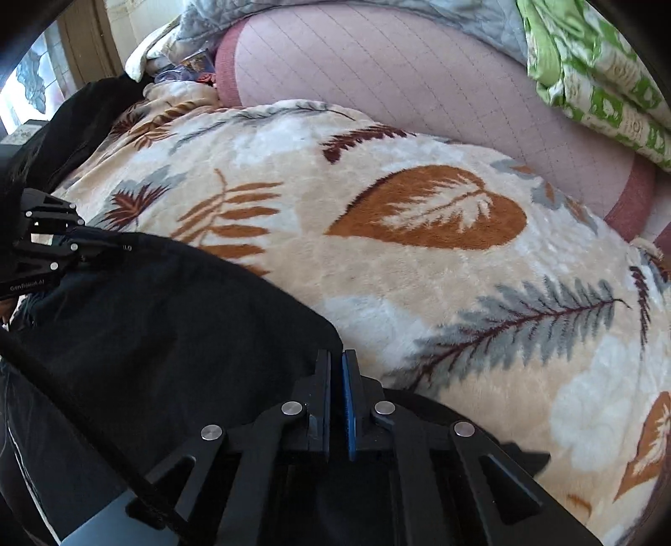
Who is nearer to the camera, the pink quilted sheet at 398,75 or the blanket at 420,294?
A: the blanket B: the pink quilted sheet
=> A
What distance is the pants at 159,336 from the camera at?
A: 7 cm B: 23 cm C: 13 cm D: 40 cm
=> C
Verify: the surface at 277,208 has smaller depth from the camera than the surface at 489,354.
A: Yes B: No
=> B
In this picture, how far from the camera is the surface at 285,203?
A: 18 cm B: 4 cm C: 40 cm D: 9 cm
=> A
